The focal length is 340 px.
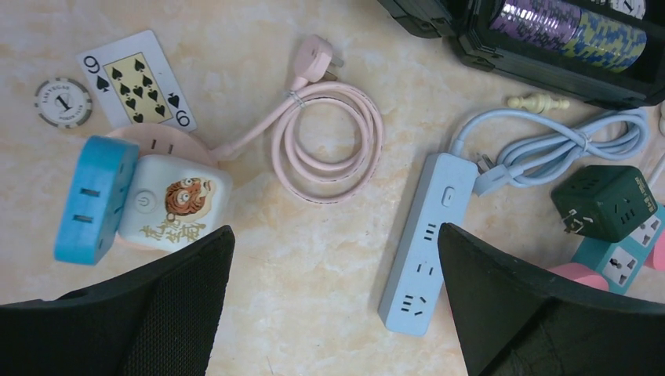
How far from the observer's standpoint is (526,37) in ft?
0.928

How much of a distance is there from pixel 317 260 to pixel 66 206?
0.209m

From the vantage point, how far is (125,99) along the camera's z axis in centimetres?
28.0

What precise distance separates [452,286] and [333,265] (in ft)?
0.676

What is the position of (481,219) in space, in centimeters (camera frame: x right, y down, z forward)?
(14.9, 3.3, 35.2)

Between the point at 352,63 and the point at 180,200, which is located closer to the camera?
the point at 180,200

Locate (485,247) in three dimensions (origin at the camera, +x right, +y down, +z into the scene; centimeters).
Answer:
(5.0, 2.0, 11.4)

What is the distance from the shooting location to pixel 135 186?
206mm

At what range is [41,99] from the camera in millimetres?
266

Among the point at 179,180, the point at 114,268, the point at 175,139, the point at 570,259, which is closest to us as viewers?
the point at 179,180

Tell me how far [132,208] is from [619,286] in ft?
1.507

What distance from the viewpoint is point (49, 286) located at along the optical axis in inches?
11.07

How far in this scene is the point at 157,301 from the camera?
0.082 m

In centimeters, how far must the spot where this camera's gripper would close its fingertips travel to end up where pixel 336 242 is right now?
17.9

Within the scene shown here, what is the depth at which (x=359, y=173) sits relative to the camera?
1.059ft

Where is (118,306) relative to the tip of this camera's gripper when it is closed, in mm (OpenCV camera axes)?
(-44, 5, -82)

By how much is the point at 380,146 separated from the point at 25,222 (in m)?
0.306

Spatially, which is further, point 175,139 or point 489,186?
point 489,186

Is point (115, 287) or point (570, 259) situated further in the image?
point (570, 259)

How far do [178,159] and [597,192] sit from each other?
1.199 ft

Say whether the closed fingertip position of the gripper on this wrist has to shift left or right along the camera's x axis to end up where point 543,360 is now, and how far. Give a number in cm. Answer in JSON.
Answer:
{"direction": "right", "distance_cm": 4.6}

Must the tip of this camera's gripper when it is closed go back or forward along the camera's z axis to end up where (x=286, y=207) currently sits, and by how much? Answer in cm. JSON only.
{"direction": "forward", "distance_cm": 16.4}

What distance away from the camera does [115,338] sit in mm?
67

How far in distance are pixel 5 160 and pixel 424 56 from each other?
0.370 metres

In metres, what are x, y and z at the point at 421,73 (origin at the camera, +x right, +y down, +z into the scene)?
(0.081, -0.111, 0.327)

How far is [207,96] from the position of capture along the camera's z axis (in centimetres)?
29.3

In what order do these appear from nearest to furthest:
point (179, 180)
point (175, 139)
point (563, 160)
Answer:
1. point (179, 180)
2. point (175, 139)
3. point (563, 160)
